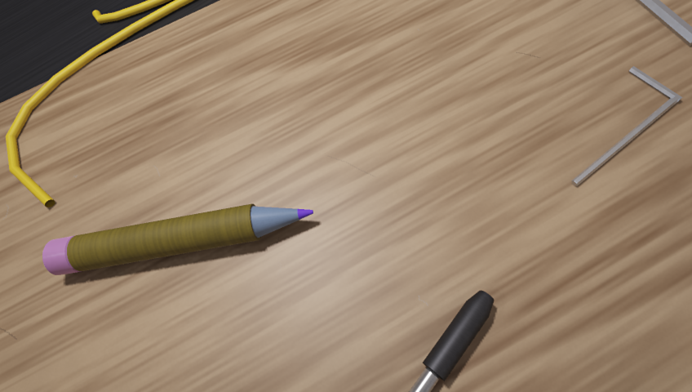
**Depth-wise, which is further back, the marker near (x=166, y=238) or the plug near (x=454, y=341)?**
That would be the marker.

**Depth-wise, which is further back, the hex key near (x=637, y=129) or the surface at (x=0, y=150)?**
That would be the surface at (x=0, y=150).

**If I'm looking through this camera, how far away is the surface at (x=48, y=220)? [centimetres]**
The camera is 21.5cm from the surface at (x=48, y=220).

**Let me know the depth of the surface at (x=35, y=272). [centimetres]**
About 20.3cm from the camera.

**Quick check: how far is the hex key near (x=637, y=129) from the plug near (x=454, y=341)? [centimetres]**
I get 13.6cm.

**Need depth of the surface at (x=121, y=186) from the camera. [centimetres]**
Depth: 21.9cm.

